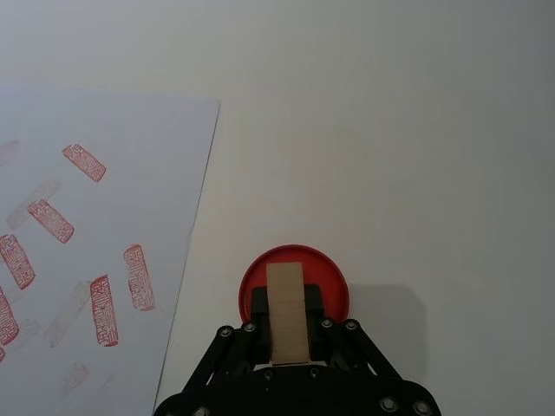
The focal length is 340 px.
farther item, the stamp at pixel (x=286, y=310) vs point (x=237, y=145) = Point (x=237, y=145)
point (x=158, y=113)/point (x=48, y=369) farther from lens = Point (x=158, y=113)
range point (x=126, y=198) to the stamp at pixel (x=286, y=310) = 14.0 cm
